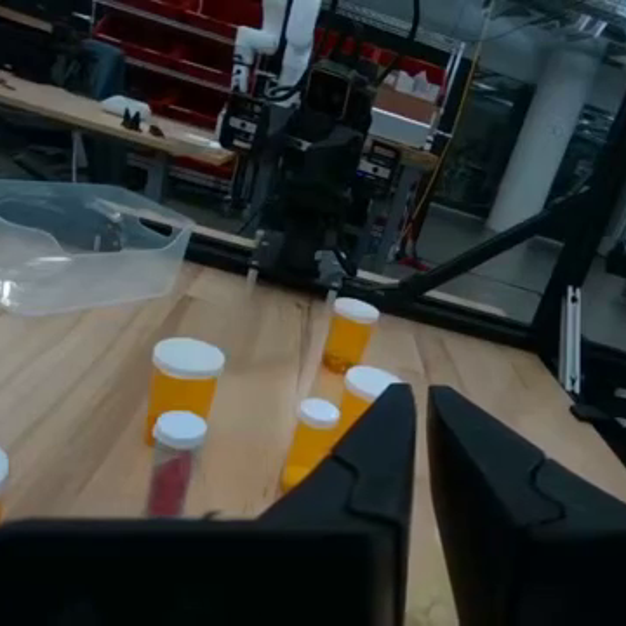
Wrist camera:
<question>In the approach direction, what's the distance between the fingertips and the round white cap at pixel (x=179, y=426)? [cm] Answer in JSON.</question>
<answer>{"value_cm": 16.7}</answer>
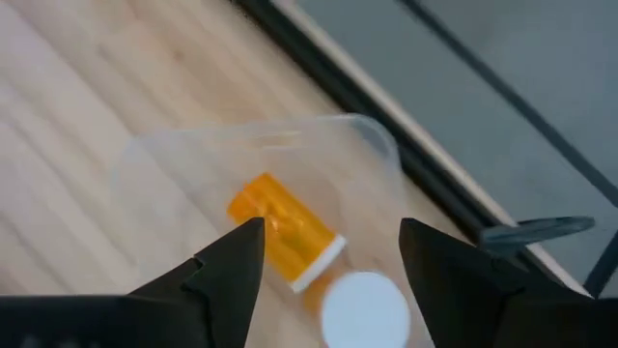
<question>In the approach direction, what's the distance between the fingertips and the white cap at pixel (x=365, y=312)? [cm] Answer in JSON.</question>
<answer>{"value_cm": 2.7}</answer>
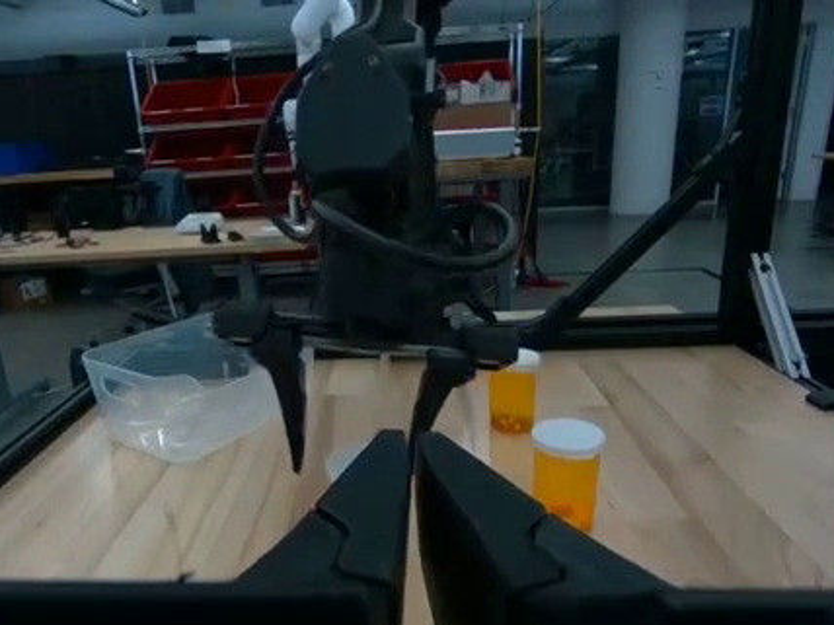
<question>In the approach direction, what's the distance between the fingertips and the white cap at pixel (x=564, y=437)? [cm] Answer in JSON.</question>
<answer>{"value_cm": 26.7}</answer>
